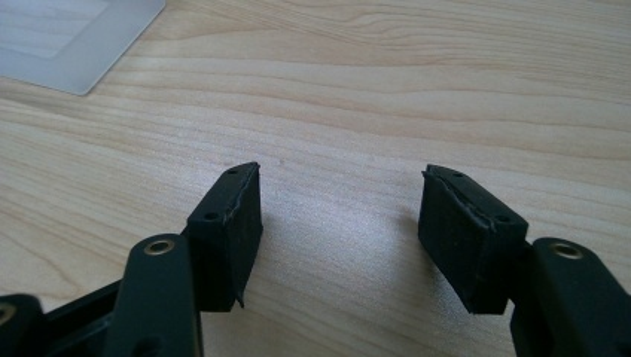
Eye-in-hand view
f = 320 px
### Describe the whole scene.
Two black gripper fingers reach in from the bottom of the view, held apart over a surface with a pale wood grain. The space between them is empty. A flat, see-through or whitish item with a rounded corner is partly visible at the top left.

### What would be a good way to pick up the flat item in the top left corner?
Grip it gently by an edge.

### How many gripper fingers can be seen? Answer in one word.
Two

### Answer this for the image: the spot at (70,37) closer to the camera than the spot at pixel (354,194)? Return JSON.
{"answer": false}

